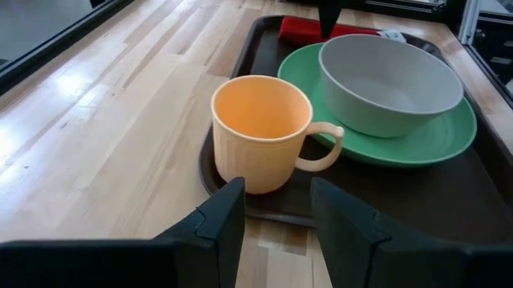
Robot, how far are your fingertips from the cup at (260, 131), in centimeters?

18

